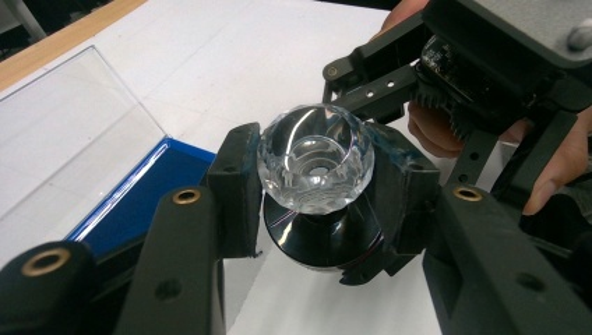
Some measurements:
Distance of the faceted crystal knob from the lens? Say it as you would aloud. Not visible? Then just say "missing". Nine centimetres.
